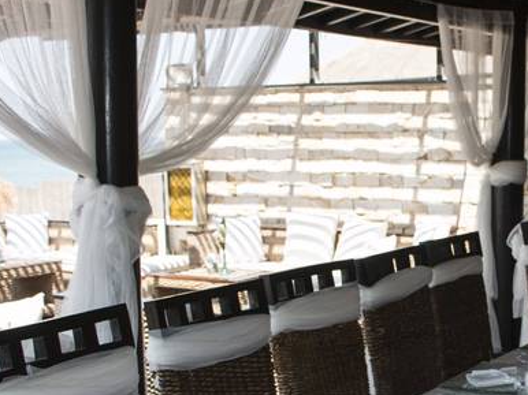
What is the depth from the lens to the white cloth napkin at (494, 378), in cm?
298.2
